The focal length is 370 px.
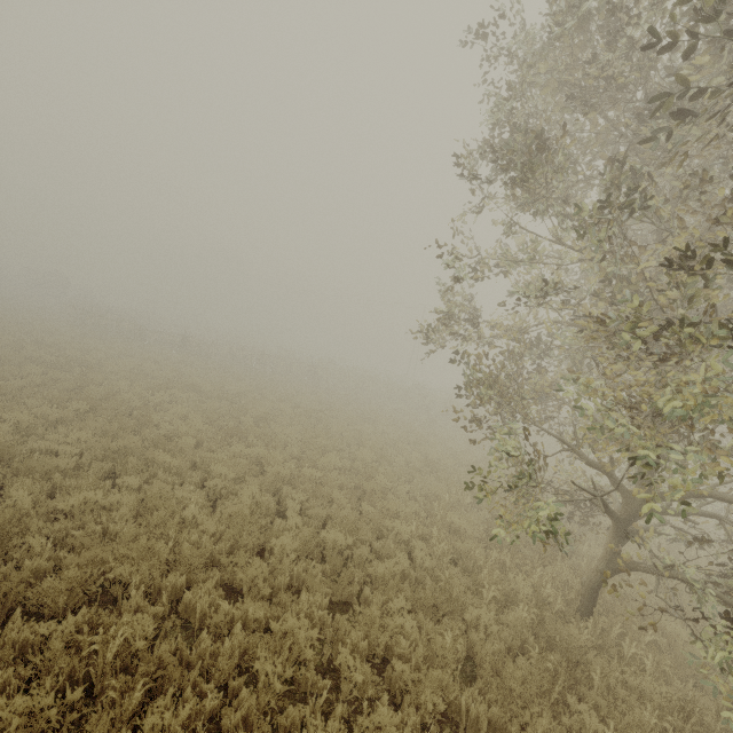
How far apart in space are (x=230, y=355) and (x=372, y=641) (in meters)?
27.7

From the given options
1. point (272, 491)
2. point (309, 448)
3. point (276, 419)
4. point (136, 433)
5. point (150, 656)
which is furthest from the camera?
point (276, 419)

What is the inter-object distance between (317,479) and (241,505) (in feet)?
11.7

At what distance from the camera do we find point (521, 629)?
20.8ft

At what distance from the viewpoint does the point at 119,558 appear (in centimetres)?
518

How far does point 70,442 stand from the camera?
28.2 ft

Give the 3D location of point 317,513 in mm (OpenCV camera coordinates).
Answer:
(-1131, 3420, 8516)

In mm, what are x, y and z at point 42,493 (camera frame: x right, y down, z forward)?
(-5811, 2273, 6582)

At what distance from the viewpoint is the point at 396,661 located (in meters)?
5.27

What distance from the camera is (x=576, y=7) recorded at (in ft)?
16.1

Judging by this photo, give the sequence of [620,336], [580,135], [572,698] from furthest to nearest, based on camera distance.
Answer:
[580,135] → [572,698] → [620,336]

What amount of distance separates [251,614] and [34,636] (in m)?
2.40

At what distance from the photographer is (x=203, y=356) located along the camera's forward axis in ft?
93.1

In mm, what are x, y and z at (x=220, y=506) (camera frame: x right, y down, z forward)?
(-3046, 2926, 7645)

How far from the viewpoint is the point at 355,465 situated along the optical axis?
12367mm

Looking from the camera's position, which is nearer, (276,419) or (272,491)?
(272,491)

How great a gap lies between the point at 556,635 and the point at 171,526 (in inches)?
265

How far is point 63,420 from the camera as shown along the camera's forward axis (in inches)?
391

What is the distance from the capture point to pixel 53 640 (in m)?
4.04

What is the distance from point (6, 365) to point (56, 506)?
1021cm

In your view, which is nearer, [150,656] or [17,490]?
[150,656]

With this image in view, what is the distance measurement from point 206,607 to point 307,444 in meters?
7.67
